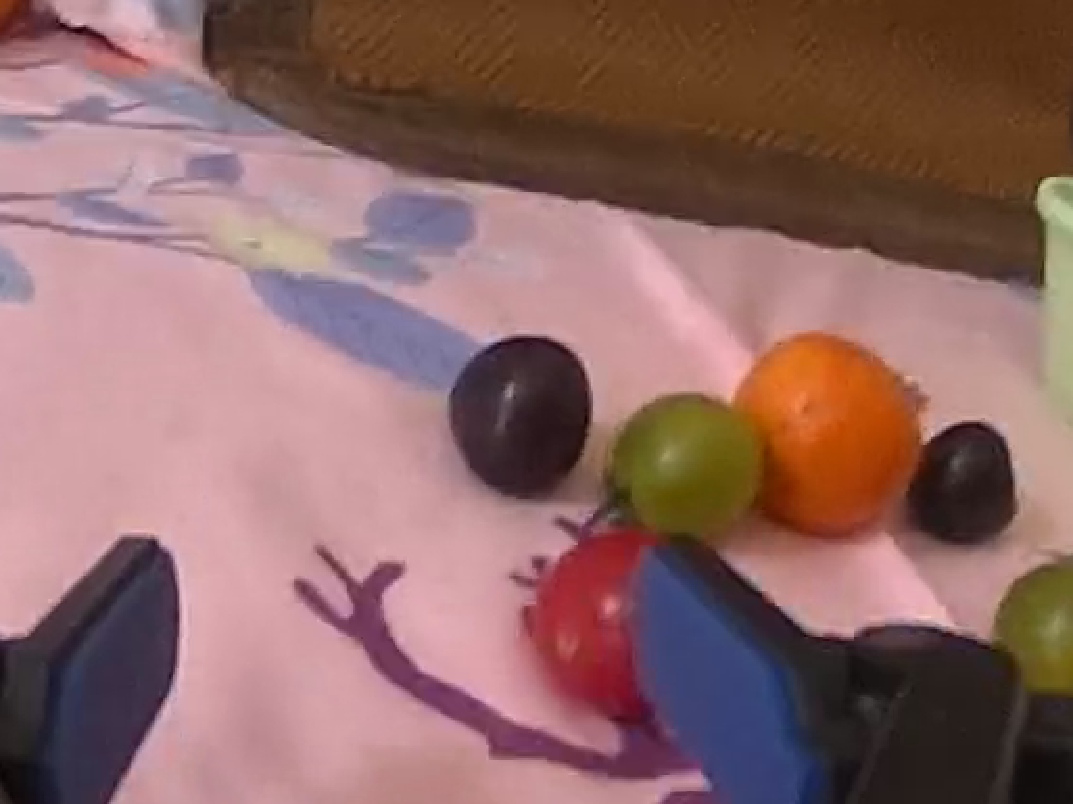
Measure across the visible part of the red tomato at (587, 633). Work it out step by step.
Actual span ≈ 2.9 cm
Edges: (583, 710), (595, 522)
Span in the image = sqrt((595 - 583)^2 + (710 - 522)^2) = 188 px
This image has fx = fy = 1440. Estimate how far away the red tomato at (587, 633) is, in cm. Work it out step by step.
Depth = focal length * actual span / span in the image = 1440 * 2.9 / 188 = 22.2 cm
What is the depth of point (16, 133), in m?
0.360
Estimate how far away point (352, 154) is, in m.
0.418
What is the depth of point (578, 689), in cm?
20.7
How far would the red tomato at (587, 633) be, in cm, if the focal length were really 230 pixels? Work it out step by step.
Depth = focal length * actual span / span in the image = 230 * 2.9 / 188 = 3.5 cm
